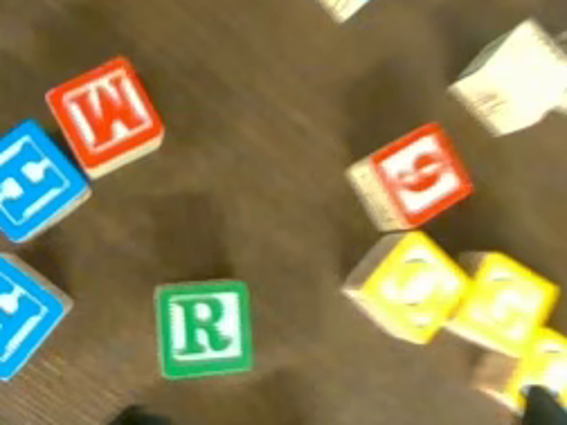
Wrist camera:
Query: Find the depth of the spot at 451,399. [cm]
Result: Roughly 29.7 cm.
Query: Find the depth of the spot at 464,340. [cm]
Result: Roughly 30.0 cm.
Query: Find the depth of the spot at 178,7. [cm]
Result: Roughly 28.7 cm.
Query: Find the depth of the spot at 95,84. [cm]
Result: Roughly 24.9 cm.
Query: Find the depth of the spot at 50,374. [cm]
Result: Roughly 27.0 cm.
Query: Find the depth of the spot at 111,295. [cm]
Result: Roughly 27.5 cm.
